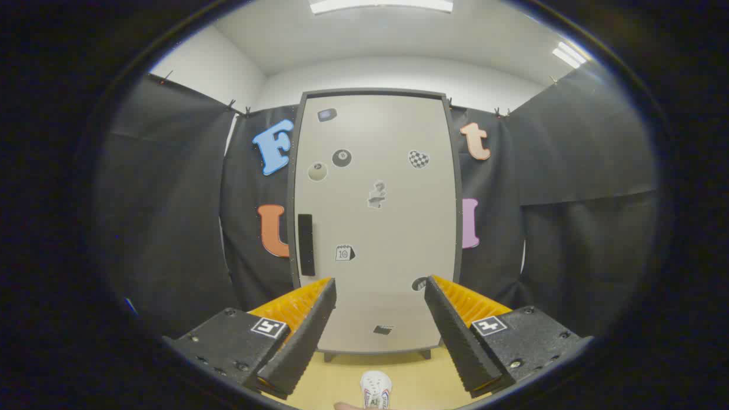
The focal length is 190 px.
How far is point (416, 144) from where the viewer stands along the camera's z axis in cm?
41.0

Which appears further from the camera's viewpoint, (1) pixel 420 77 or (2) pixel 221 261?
(1) pixel 420 77

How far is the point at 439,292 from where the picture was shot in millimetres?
110

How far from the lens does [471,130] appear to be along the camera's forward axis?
0.983m

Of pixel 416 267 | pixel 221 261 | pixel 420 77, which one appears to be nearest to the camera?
pixel 416 267

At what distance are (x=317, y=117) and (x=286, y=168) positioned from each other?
0.708m

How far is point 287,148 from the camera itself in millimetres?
1046

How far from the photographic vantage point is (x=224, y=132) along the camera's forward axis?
902 mm

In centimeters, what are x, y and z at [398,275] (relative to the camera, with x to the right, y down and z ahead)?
(7.5, 18.3, 40.0)

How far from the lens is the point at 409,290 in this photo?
0.397m

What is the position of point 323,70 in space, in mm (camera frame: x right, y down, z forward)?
(-447, -1566, 1413)

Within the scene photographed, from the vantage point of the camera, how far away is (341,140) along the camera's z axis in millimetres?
420

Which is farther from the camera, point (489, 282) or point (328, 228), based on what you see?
point (489, 282)

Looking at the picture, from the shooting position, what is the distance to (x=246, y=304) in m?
0.975

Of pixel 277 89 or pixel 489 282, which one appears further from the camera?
pixel 277 89

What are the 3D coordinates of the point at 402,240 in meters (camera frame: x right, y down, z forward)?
(0.083, 0.090, 0.402)

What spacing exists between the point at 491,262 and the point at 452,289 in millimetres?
1146

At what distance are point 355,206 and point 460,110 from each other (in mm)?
1152

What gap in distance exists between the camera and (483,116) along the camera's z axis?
0.970 m

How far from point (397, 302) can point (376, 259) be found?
0.470 ft

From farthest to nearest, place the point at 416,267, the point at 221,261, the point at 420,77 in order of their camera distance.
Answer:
the point at 420,77 → the point at 221,261 → the point at 416,267

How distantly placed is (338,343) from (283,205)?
876mm

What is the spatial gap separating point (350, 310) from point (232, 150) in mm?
1291
